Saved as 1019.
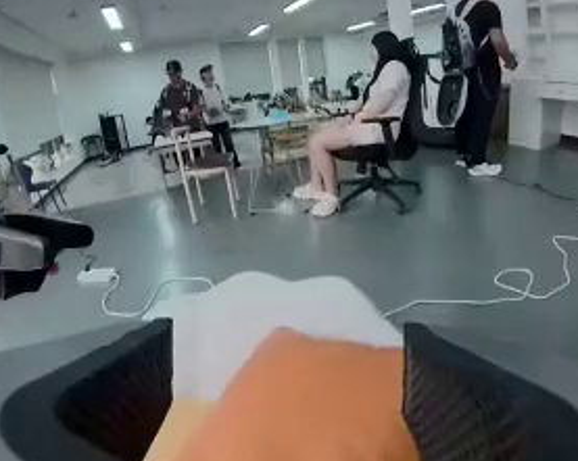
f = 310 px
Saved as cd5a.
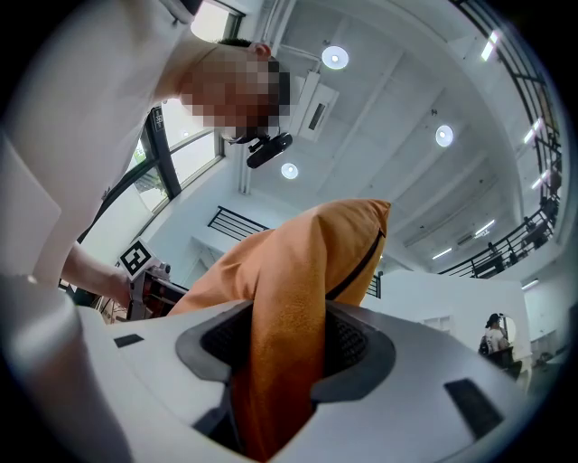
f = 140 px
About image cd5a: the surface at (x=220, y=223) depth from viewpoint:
4.02 meters
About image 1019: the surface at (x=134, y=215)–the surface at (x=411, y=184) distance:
2.32 meters
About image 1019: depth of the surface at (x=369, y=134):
1.84 meters
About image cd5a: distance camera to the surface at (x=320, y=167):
4.59 meters
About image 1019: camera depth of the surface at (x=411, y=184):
2.25 meters
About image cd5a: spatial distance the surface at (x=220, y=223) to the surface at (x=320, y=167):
3.89 meters
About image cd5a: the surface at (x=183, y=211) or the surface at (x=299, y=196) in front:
The surface at (x=183, y=211)
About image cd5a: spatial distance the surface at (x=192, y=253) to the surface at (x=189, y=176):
2.26 meters
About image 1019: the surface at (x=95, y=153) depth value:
6.95 meters
